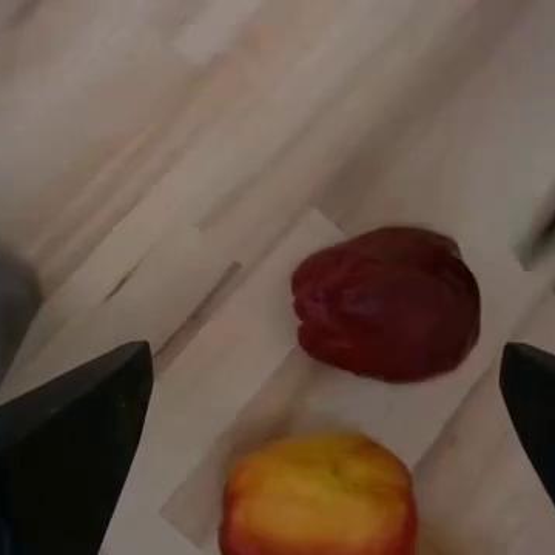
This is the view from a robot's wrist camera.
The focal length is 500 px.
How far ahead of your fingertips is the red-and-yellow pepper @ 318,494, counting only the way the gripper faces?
Approx. 6.6cm.
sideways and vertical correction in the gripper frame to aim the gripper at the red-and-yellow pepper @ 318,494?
Go 0.2cm to the right and 9.6cm down.
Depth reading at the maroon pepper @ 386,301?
Depth: 20.9cm.
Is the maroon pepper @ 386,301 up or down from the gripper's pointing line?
Go down.
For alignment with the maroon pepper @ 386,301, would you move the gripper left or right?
Right!
